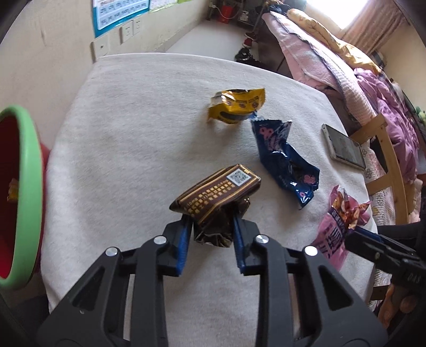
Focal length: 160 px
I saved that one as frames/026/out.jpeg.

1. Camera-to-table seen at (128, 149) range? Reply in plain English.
The table seen at (128, 149) has a depth from the camera of 5.8 inches.
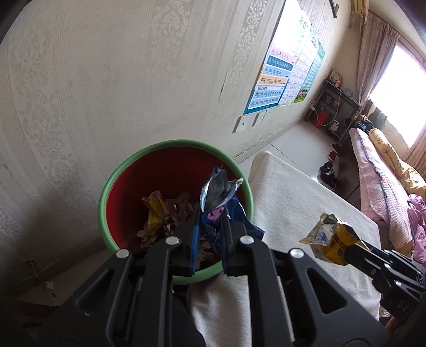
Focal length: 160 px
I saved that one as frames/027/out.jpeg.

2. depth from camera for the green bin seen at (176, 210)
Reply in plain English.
Seen from the camera, the green bin seen at (176, 210) lies at a depth of 14.6 inches.
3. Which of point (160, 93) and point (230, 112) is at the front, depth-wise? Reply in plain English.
Comparing point (160, 93) and point (230, 112), the smaller distance from the camera belongs to point (160, 93).
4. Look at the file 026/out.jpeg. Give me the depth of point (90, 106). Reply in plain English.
Looking through the camera, point (90, 106) is about 6.1 inches away.
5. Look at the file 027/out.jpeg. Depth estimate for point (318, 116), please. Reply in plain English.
The z-distance from the camera to point (318, 116) is 77.2 inches.
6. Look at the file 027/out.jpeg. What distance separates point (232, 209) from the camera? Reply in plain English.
In camera coordinates, point (232, 209) has a depth of 4.3 inches.
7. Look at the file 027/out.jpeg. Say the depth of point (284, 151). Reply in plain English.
Looking through the camera, point (284, 151) is about 51.6 inches away.
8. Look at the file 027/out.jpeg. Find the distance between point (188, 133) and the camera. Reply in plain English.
Point (188, 133) has a depth from the camera of 19.5 inches.
